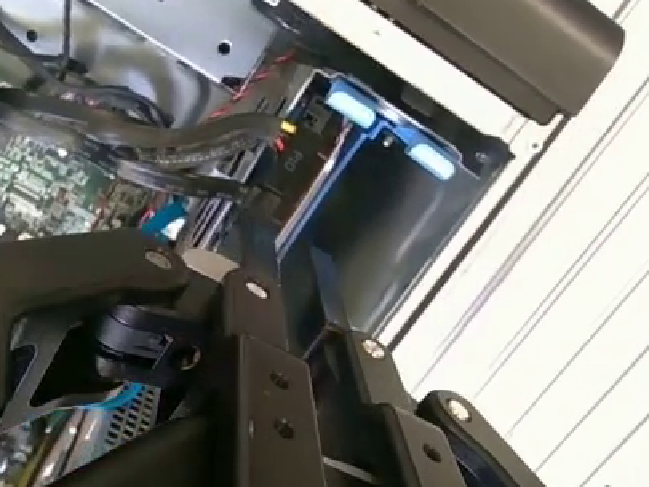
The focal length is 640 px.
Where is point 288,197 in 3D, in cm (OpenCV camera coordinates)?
(-1.3, -1.6, 21.9)

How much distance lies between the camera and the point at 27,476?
0.370 meters

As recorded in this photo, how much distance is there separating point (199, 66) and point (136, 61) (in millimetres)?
98

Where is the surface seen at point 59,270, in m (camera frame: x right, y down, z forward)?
(-0.040, 0.004, 0.091)

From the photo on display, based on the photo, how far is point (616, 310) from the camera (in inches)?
16.66

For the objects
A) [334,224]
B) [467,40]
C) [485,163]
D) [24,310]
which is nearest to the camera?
[24,310]

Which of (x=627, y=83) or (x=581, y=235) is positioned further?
(x=581, y=235)

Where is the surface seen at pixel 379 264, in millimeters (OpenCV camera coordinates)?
(22, 9, 266)

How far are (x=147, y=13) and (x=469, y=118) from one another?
13.0cm

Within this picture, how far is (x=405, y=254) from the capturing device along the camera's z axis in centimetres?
25.1

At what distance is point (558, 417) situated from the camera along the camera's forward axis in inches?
17.60

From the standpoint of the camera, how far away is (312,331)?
5.21 inches

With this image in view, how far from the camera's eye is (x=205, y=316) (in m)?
0.112

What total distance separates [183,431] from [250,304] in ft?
0.119

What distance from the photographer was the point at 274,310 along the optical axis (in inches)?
4.68

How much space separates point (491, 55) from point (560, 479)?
1.233ft

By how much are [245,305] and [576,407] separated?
0.394 meters

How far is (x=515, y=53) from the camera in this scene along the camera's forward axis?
194 mm

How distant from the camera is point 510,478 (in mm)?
106

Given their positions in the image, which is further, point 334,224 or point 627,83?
point 627,83

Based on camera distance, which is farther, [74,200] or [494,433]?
[74,200]

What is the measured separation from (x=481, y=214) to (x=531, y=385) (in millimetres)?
260

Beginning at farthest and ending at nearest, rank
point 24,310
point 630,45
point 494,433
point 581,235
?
1. point 581,235
2. point 630,45
3. point 494,433
4. point 24,310
